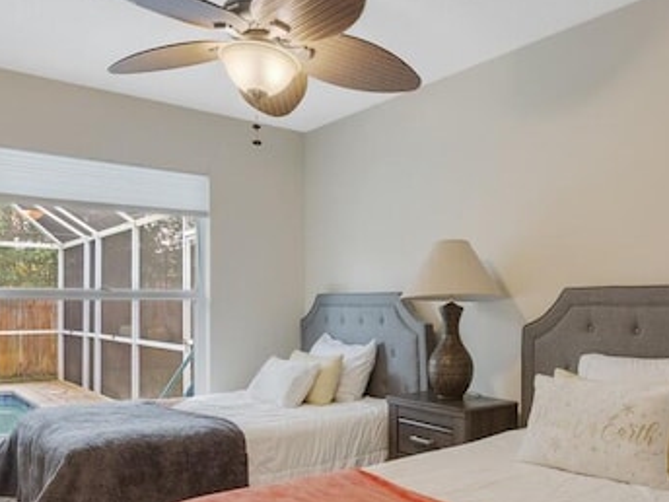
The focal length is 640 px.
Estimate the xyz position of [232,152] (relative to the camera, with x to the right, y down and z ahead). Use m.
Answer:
(-0.68, -0.66, 4.54)

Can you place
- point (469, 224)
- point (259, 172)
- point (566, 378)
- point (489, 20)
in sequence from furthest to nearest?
1. point (259, 172)
2. point (469, 224)
3. point (489, 20)
4. point (566, 378)

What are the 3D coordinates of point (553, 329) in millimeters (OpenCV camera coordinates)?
(1013, 364, 2825)

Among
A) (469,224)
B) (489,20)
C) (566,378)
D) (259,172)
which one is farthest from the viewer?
(259,172)

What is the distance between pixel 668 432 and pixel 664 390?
0.15m

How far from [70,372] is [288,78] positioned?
2748 millimetres

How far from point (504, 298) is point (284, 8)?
1.89 meters

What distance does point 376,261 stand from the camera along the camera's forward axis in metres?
4.14

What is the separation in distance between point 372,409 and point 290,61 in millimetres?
1948

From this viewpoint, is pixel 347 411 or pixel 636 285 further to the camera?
pixel 347 411

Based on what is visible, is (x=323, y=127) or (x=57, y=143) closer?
(x=57, y=143)

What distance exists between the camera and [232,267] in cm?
450

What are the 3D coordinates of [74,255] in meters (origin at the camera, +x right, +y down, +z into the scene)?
(-1.58, 0.04, 4.12)

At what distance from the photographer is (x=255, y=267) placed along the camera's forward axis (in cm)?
460

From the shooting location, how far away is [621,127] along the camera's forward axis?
8.88ft

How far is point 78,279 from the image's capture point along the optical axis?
13.5 feet

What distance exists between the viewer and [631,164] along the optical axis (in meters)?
2.66

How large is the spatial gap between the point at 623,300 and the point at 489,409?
0.80m

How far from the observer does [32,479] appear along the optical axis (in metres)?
2.87

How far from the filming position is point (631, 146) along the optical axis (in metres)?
2.66

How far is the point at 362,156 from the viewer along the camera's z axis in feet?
14.1

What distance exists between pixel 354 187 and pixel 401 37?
137 centimetres

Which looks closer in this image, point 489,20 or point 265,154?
point 489,20
